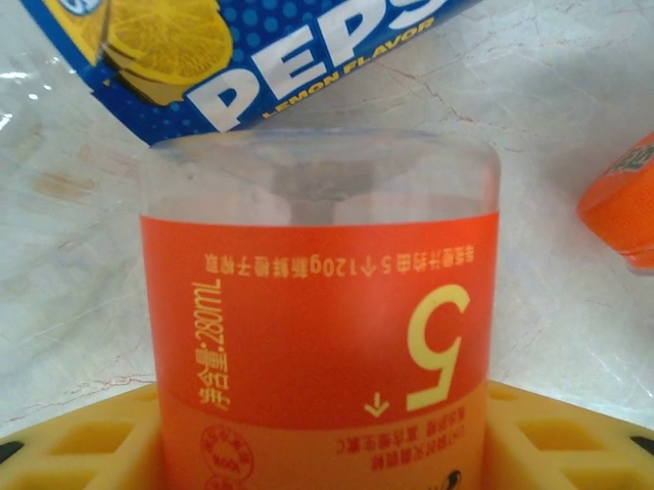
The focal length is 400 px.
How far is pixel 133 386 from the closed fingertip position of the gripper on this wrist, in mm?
65

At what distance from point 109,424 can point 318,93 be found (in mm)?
89

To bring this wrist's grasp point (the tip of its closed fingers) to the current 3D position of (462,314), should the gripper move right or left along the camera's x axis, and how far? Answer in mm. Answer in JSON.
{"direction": "right", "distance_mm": 19}

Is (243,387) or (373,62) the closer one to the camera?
(243,387)

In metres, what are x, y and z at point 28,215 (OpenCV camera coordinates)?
(-0.089, -0.009, 0.121)

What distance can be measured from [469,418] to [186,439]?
0.043 metres

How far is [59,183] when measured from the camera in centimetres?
11.9

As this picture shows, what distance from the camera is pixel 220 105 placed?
6.9 cm

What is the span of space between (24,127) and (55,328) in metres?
0.062

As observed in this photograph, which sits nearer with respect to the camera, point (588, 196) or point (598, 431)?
point (598, 431)

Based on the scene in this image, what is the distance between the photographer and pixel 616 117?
3.90 inches

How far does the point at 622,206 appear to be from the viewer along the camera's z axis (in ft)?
0.260

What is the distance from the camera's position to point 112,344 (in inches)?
4.75

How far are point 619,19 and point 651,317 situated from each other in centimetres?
7.5

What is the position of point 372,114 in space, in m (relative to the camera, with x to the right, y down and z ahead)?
(0.014, -0.035, 0.106)

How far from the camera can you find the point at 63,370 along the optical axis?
0.123m

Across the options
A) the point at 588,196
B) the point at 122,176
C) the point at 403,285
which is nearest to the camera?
the point at 403,285

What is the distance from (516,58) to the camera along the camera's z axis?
10.1 cm

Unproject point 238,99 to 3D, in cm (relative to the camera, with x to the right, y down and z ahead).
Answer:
(-1.4, -2.5, 6.9)

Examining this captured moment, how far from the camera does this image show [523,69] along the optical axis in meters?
0.101

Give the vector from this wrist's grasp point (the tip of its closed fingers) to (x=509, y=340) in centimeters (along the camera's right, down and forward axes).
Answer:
(4.9, -1.0, 1.3)

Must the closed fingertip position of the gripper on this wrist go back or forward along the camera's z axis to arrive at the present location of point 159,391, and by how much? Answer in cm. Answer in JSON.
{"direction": "back", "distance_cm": 2.8}

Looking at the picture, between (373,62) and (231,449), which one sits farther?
(373,62)

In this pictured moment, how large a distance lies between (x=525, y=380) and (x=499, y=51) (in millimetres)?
86

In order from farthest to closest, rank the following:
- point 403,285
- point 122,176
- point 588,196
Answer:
1. point 122,176
2. point 588,196
3. point 403,285

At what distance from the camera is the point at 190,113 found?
68mm
